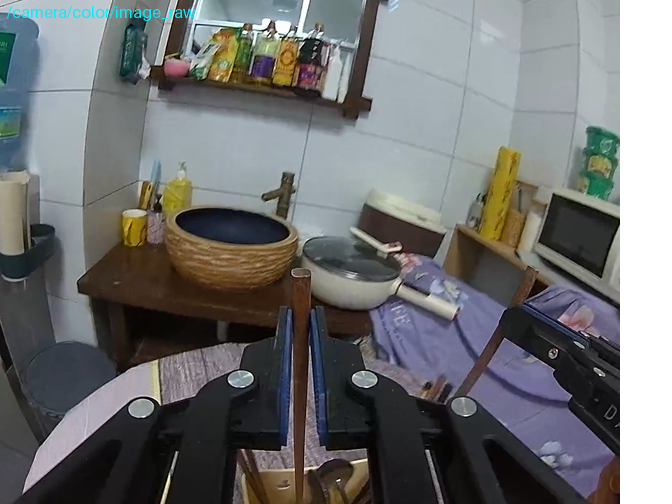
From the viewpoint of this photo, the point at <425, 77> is 105 centimetres away.
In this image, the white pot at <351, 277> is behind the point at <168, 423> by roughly 72 centimetres.
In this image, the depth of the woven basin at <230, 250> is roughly 73 centimetres.
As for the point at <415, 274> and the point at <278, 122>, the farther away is the point at <278, 122>.
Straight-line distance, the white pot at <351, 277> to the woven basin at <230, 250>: 30 centimetres.
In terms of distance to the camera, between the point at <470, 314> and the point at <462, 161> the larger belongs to the point at <462, 161>.
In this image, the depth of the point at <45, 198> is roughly 64 centimetres.
